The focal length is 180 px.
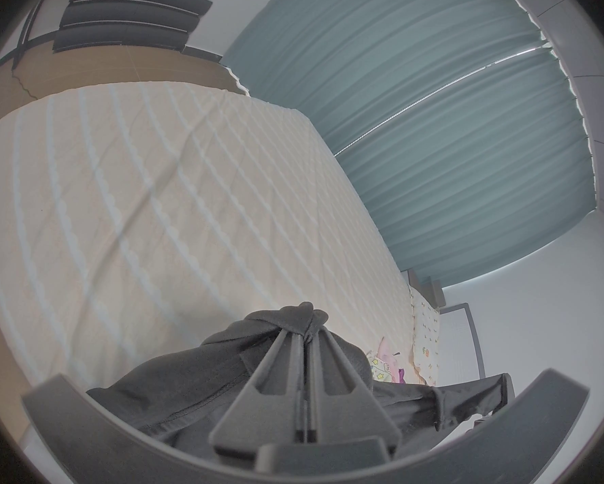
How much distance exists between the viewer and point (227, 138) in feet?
1.36

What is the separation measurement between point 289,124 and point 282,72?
101.0 centimetres

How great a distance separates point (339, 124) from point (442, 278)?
1786 millimetres

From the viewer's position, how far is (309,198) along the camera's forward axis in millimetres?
620

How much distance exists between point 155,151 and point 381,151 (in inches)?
56.59

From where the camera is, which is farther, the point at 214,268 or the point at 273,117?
the point at 273,117

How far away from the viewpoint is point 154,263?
0.21m

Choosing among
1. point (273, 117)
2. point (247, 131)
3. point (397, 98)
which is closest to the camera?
point (247, 131)

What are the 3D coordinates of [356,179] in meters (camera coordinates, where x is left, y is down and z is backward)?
(-0.468, -0.535, -1.423)

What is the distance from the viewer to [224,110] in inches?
17.39

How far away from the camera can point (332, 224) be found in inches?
26.61

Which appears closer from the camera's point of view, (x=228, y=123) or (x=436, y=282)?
(x=228, y=123)

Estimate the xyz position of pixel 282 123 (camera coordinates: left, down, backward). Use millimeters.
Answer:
(90, -541, -711)

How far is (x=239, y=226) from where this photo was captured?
0.36 m

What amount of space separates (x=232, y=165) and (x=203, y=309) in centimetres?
33.0

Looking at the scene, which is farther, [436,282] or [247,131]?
[436,282]

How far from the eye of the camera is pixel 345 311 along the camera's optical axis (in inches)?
20.90

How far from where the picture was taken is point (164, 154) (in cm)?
26.8

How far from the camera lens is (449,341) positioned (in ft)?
3.36

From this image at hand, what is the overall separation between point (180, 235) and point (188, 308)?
11.9 centimetres

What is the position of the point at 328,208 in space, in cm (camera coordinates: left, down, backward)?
(-10.5, -13.4, -70.1)

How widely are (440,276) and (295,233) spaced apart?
1818 millimetres

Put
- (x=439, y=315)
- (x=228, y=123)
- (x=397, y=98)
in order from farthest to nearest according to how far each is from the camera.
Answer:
(x=439, y=315)
(x=397, y=98)
(x=228, y=123)
